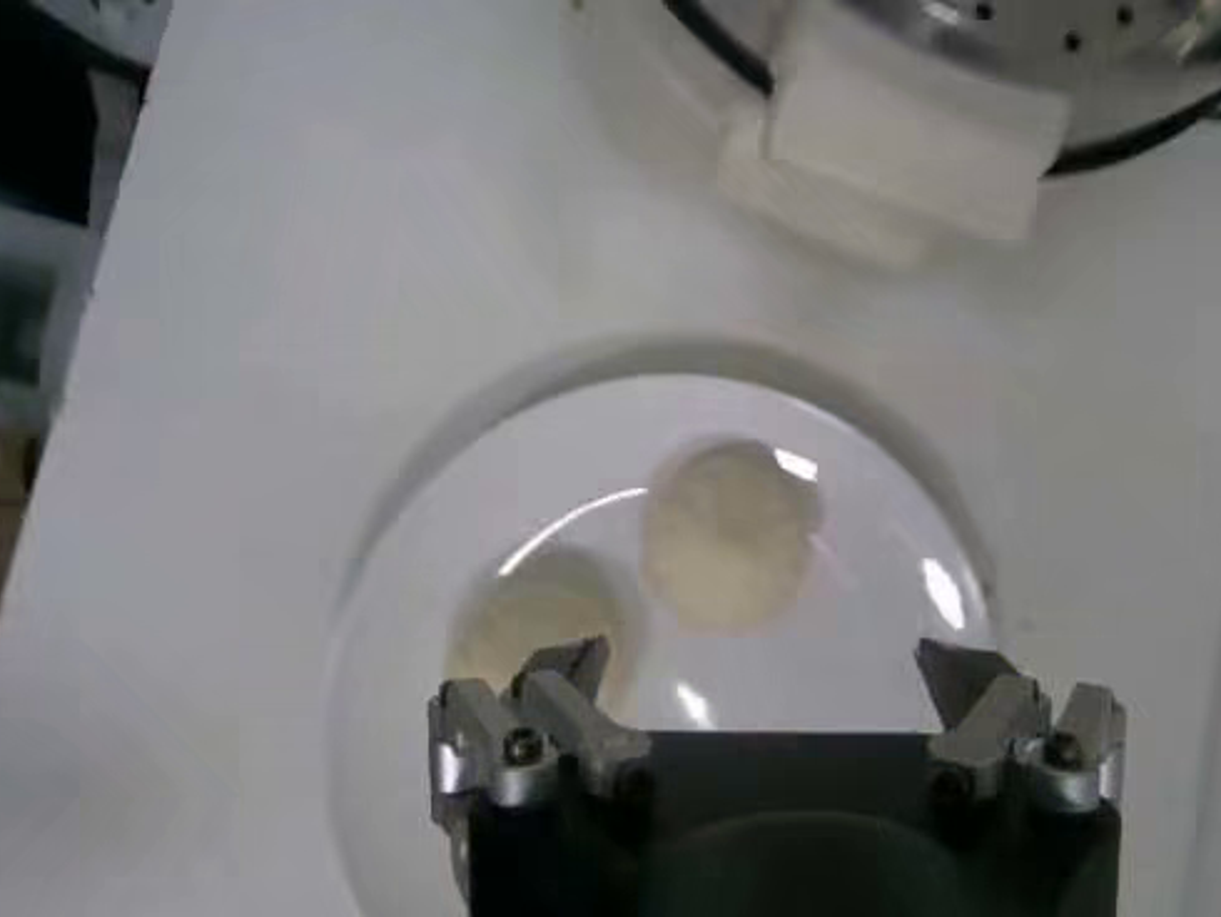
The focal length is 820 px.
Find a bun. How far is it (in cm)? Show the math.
Pixel: (728, 529)
Edge pixels: (732, 442), (732, 629)
Size in pixels = 629 - 442 = 187 px
Physical size ≈ 9.1 cm
Depth = focal length · physical size / size in pixels = 820 · 9.1 / 187 = 39.9 cm
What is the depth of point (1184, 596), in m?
0.455
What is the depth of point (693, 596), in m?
0.396
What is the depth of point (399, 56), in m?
0.385
